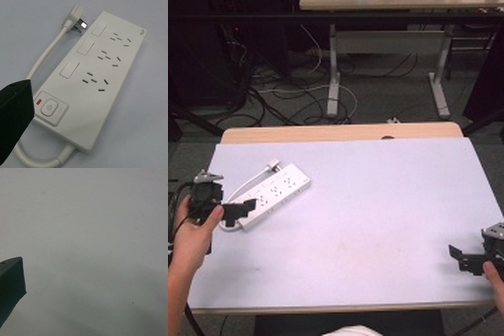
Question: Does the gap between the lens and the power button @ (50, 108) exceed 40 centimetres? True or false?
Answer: False

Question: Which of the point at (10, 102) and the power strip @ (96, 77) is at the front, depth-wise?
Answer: The point at (10, 102)

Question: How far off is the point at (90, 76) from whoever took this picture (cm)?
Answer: Roughly 19.6 centimetres

